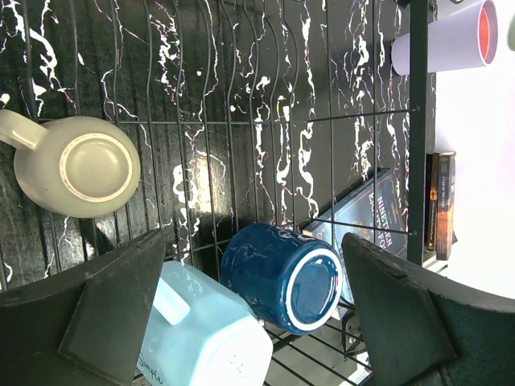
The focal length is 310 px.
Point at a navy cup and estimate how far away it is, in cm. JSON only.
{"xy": [285, 271], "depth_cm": 24.7}
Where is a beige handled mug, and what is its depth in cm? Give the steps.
Location: (77, 166)
Edges: (64, 213), (72, 117)
Span in the image = √((72 - 64)² + (213 - 117)²) = 96 px
Real span ≈ 5.6 cm
Depth = focal length × real span / span in the image = 310 × 5.6 / 96 = 18.1 cm
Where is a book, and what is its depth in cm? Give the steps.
Location: (447, 158)
Edges: (443, 259), (447, 153)
Span in the image = √((447 - 443)² + (259 - 153)²) = 106 px
Real span ≈ 20.9 cm
Depth = focal length × real span / span in the image = 310 × 20.9 / 106 = 61.1 cm
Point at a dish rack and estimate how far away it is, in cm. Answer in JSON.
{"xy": [201, 76], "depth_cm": 30.3}
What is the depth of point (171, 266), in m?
0.257
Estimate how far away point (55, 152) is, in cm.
16.8
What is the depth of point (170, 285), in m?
0.221
